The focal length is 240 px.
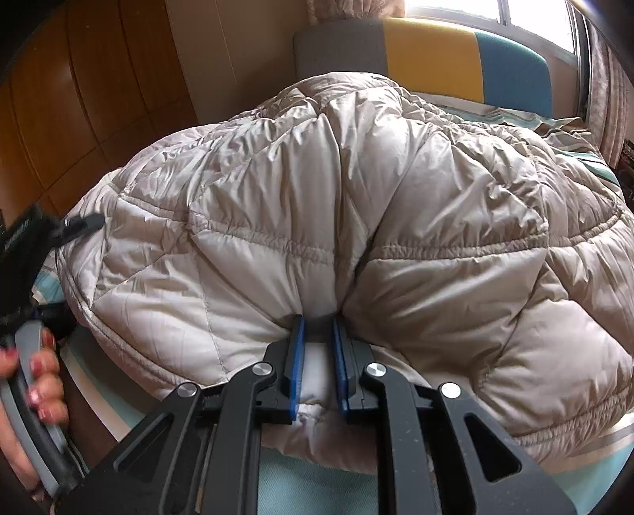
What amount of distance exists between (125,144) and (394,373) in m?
1.577

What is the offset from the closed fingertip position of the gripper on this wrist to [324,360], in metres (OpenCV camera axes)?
(0.002, 0.005, -0.029)

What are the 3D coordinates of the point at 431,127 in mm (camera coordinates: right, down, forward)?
(71, -86, 124)

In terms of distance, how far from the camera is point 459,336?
8.6cm

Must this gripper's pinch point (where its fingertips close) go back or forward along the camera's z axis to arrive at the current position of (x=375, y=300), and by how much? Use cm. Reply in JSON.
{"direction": "back", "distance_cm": 2.9}

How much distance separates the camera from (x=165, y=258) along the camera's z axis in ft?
0.372

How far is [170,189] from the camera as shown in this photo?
0.129 meters

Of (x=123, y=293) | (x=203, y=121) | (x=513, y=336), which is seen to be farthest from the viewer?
(x=203, y=121)

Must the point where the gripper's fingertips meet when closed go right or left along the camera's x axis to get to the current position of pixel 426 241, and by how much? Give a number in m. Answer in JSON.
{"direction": "right", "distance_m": 0.044}

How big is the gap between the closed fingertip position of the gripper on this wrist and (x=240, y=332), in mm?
44

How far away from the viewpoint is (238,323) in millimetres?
107

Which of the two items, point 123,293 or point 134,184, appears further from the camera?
point 134,184

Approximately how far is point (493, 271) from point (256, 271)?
0.104 meters

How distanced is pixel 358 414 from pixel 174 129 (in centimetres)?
177.5

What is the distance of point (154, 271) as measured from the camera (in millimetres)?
111

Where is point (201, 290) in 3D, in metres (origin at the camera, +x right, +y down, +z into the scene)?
(-0.056, 0.013, 0.109)

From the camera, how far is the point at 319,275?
0.108m

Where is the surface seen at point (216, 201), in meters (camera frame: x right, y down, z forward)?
(-0.051, -0.032, 0.114)

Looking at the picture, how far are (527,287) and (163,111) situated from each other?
177.1 cm

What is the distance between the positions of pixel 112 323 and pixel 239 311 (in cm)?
8.1

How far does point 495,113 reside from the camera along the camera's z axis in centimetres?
57.0

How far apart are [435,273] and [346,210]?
47mm

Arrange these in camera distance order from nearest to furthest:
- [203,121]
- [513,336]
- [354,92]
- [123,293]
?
[513,336]
[123,293]
[354,92]
[203,121]

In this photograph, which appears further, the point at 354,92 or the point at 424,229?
the point at 354,92

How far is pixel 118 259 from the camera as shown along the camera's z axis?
0.370 feet

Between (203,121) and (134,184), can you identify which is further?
(203,121)

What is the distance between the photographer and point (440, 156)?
0.346 feet
